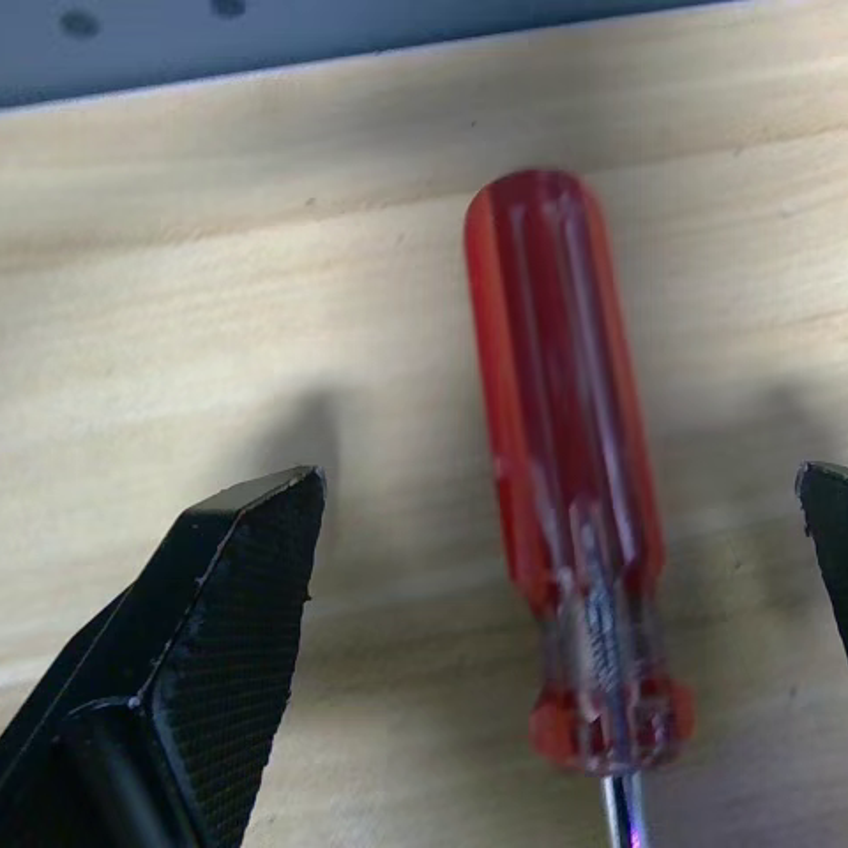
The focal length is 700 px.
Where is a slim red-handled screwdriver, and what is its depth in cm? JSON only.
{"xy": [612, 716], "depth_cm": 9.0}
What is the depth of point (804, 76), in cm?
13.6
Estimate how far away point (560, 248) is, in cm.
10.5
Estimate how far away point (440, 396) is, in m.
0.118
